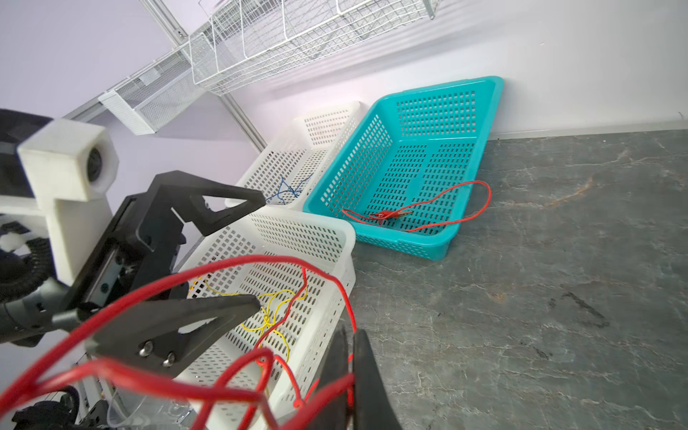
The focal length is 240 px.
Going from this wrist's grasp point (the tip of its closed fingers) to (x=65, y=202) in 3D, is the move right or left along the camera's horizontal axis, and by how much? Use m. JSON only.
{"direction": "left", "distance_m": 0.154}

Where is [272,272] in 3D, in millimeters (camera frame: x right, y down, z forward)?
(-158, 128, 504)

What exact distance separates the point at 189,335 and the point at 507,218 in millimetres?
412

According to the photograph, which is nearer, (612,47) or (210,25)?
(612,47)

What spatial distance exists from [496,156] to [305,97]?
1.683ft

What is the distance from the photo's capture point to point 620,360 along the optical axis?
0.233 m

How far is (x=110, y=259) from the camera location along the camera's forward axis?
163 millimetres

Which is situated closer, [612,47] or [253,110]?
[612,47]

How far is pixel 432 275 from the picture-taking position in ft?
1.193

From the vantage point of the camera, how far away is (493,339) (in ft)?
0.935

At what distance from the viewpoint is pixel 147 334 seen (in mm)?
132

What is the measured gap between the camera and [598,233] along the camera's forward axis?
307 mm

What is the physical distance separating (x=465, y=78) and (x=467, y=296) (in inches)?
15.07

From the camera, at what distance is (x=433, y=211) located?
0.432 meters

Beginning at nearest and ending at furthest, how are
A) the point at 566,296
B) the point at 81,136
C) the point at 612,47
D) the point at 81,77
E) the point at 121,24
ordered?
the point at 81,136, the point at 566,296, the point at 612,47, the point at 81,77, the point at 121,24

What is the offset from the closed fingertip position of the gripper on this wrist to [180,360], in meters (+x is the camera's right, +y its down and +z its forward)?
(-0.109, 0.044, 0.064)

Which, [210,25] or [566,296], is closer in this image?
[566,296]

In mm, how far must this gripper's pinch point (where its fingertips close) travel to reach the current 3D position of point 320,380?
30

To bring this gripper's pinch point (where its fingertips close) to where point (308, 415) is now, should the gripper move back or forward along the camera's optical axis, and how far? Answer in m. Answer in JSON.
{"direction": "back", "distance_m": 0.038}

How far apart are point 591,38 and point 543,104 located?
0.103 meters

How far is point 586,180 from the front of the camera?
355mm

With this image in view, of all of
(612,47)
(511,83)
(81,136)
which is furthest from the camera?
(511,83)

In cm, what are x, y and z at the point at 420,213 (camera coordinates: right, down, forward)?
(13.3, 1.1, 44.2)

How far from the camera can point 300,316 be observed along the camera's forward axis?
0.409 m

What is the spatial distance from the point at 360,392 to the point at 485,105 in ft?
1.695

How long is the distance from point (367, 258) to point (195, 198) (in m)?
0.291

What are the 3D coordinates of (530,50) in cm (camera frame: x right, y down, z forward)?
(30.1, -24.1, 39.7)
